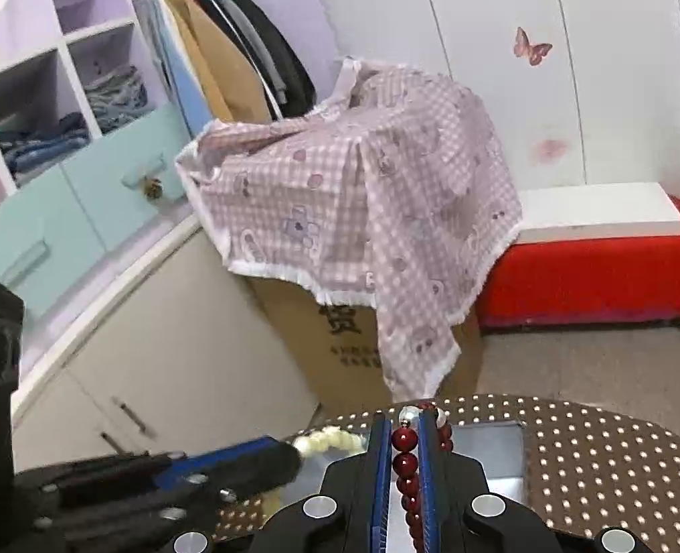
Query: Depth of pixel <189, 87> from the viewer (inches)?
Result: approximately 37.8 in
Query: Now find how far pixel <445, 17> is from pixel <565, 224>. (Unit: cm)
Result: approximately 76.4 cm
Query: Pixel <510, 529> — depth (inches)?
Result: approximately 2.3 in
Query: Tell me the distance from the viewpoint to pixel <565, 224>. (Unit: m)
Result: approximately 1.053 m
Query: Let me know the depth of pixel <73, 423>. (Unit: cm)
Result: approximately 61.6 cm
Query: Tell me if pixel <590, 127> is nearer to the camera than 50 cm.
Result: no
